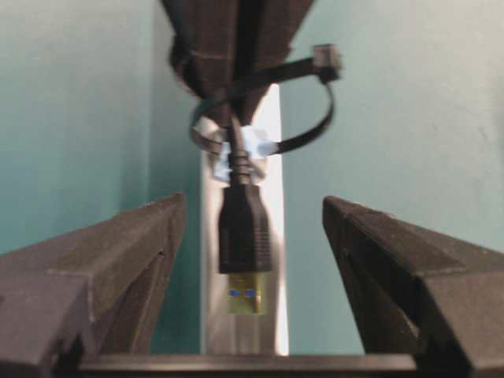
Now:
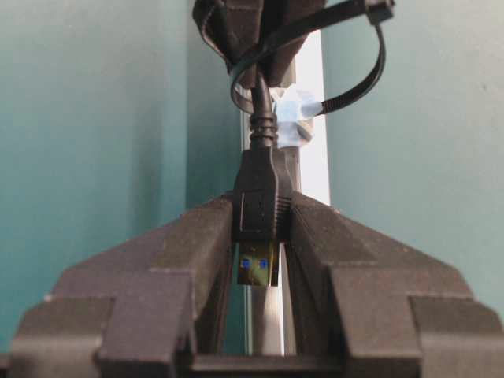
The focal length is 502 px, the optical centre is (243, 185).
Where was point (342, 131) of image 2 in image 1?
[298, 167]
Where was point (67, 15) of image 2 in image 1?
[36, 47]
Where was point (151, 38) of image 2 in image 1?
[118, 72]
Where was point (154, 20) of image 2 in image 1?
[121, 56]
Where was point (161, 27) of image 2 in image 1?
[127, 63]
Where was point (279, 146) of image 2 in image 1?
hidden
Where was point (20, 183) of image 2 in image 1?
out of view
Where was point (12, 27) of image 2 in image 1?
out of view
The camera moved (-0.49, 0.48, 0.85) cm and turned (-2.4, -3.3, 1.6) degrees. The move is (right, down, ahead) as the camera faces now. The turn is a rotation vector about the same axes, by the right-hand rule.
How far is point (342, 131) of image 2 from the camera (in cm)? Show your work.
Match in image 1: (298, 167)
Lens distortion: small
Corrected for the turn = (298, 167) rotated by (2.4, 3.3, -1.6) degrees = (327, 144)
Shift in x = 327 - 342 = -15 px
Pixels from centre = 327 - 243 = 84 px
Depth = (focal length * move right - pixels from centre * move ahead) / shift = (502 * (-0.49) - 84 * 0.85) / (-15) = (-245.98 - 71.4) / (-15) = -317.38 / (-15) = 21.2 cm
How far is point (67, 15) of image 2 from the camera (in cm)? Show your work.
Match in image 1: (36, 47)
Lens distortion: small
Corrected for the turn = (36, 47) rotated by (2.4, 3.3, -1.6) degrees = (63, 33)
Shift in y = 33 - 15 = 18 px
Pixels from centre = 33 - 185 = -152 px
Depth = (focal length * move down - pixels from centre * move ahead) / shift = (502 * 0.48 - (-152) * 0.85) / 18 = (240.96 - (-129.2)) / 18 = 370.16 / 18 = 20.6 cm
